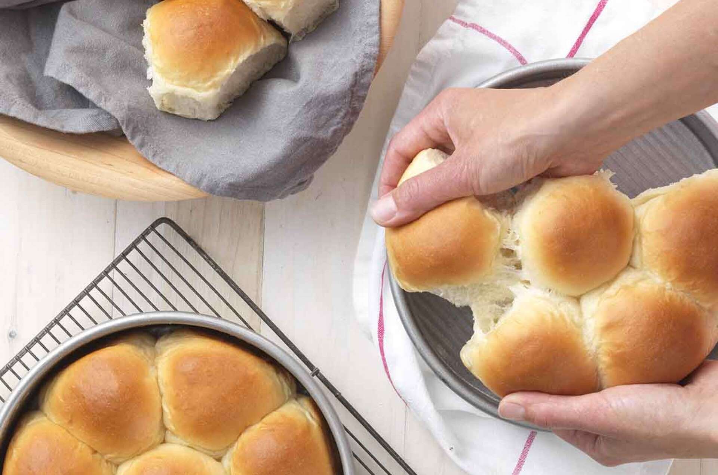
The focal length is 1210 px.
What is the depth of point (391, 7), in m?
0.817
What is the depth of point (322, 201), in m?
0.927
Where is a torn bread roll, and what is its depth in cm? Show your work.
Location: (444, 239)
Endpoints: (434, 288), (446, 155)
Size in the image = √((446 − 434)² + (288 − 155)²) = 134 px
Physical size ≈ 8.2 cm
Distance = focal length × physical size ÷ size in the image = 1210 × 8.2 ÷ 134 = 74.0 cm
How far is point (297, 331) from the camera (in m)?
0.922
